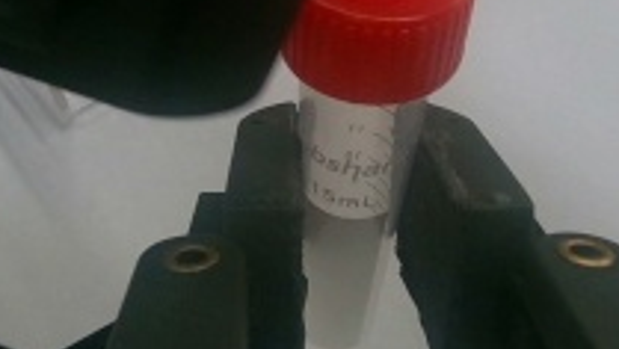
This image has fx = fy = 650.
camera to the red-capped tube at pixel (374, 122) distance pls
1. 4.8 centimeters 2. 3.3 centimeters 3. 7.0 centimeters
3.
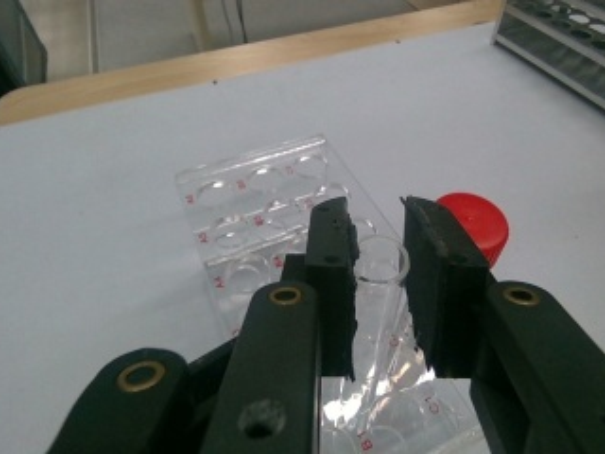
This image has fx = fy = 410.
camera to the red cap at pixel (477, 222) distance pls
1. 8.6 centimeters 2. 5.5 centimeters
1.
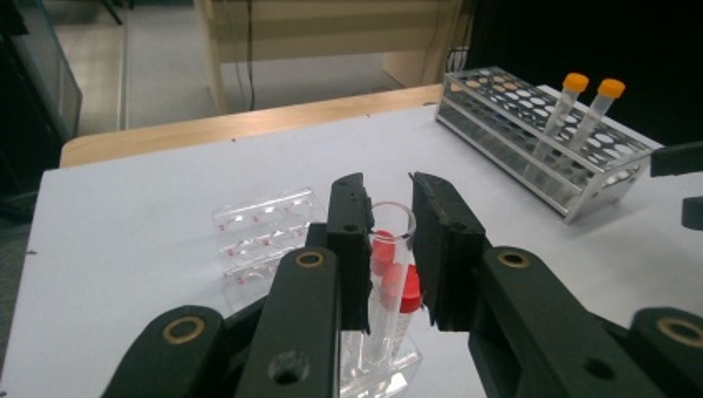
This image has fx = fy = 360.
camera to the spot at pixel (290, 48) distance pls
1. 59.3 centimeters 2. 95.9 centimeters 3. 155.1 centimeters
3.
